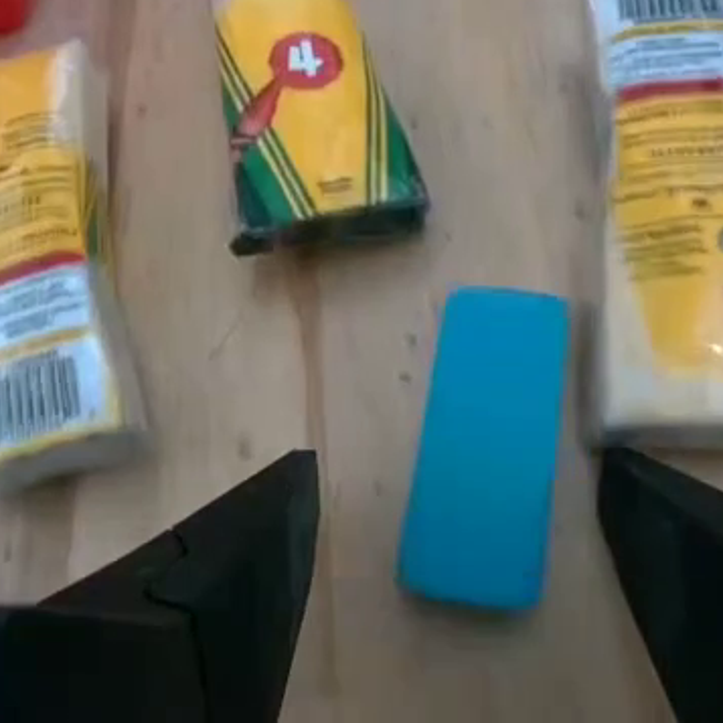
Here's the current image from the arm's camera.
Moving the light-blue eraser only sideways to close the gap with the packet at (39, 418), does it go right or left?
left
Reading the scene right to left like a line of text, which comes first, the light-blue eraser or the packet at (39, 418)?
the light-blue eraser
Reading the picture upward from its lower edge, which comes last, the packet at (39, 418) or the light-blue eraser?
the packet
